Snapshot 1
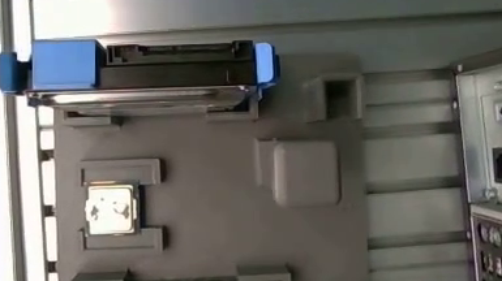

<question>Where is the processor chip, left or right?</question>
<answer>left</answer>
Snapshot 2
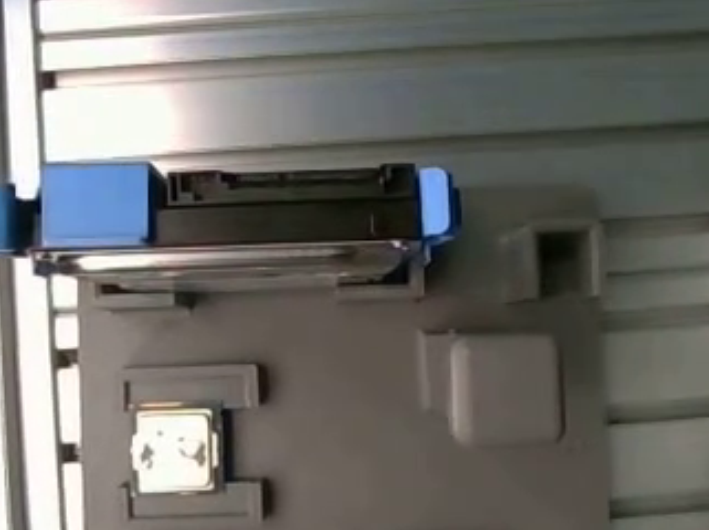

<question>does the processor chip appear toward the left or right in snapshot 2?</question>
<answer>left</answer>
